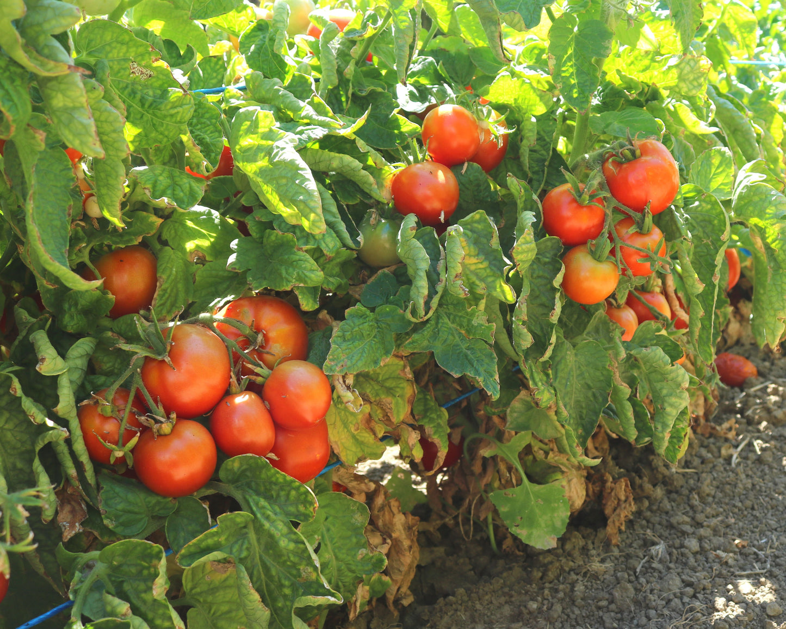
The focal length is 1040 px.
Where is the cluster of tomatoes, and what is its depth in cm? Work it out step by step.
Position in the image: (206, 394)
Edges: (86, 446), (319, 370)
Apparent size = sqrt((319 - 86)^2 + (446 - 370)^2) = 245 px
Physical size: about 20.0 cm
Depth = focal length * physical size / apparent size = 1040 * 20.0 / 245 = 84.9 cm
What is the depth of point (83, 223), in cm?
86.4
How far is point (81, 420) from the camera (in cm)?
83.1
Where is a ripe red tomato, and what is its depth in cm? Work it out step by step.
Position in the image: (189, 372)
Edges: (167, 413), (211, 332)
Apparent size = sqrt((211 - 167)^2 + (413 - 332)^2) = 92 px
Physical size: about 7.5 cm
Depth = focal length * physical size / apparent size = 1040 * 7.5 / 92 = 84.8 cm
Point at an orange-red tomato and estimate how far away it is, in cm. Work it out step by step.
Position in the image: (127, 278)
Edges: (118, 249), (137, 311)
Apparent size = sqrt((137 - 118)^2 + (311 - 249)^2) = 65 px
Physical size: about 5.6 cm
Depth = focal length * physical size / apparent size = 1040 * 5.6 / 65 = 89.6 cm
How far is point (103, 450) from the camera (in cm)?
83.1
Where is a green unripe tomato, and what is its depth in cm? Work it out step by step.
Position in the image: (379, 240)
Edges: (376, 212), (381, 266)
Apparent size = sqrt((381 - 376)^2 + (266 - 212)^2) = 54 px
Physical size: about 5.0 cm
Depth = focal length * physical size / apparent size = 1040 * 5.0 / 54 = 96.3 cm
